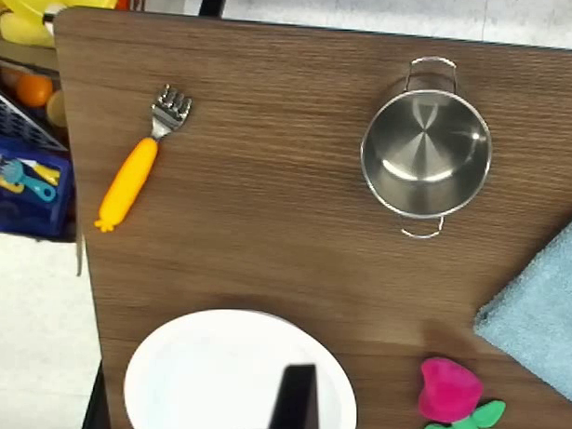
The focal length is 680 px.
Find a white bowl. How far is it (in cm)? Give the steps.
Pixel: (209, 371)
Edge pixels: (125, 398), (352, 388)
Size in pixels = √((352 − 125)² + (398 − 388)²) = 227 px
True size ≈ 20.9 cm
Depth = focal length × true size / size in pixels = 680 × 20.9 / 227 = 62.6 cm
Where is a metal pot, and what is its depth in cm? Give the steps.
Pixel: (426, 153)
Edge pixels: (387, 208), (464, 100)
Size in pixels = √((464 − 387)² + (208 − 100)²) = 133 px
True size ≈ 10.3 cm
Depth = focal length × true size / size in pixels = 680 × 10.3 / 133 = 52.7 cm
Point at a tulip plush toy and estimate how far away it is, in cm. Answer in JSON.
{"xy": [451, 391], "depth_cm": 64.9}
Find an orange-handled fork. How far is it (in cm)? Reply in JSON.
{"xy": [131, 176], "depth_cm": 57.0}
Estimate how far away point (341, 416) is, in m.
0.636
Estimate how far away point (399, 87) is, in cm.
53.2
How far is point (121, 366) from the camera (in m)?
0.688
